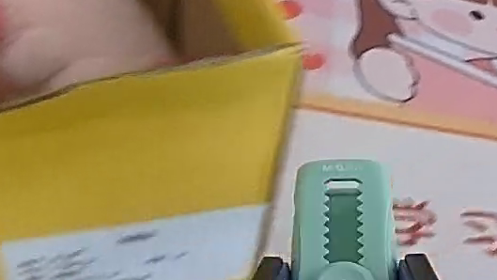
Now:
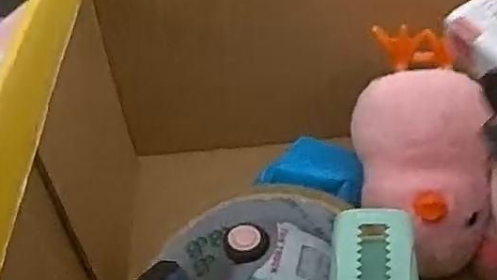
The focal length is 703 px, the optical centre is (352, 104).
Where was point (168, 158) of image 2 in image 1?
out of view
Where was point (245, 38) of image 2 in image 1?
out of view
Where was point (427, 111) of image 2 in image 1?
out of view
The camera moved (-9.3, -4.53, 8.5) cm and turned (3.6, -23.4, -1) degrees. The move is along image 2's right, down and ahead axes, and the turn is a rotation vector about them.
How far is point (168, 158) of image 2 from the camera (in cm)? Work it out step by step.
In image 1: out of view, so can't triangulate
Depth: about 31.5 cm
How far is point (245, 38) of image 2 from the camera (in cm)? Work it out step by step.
In image 1: out of view, so can't triangulate
Depth: about 28.3 cm
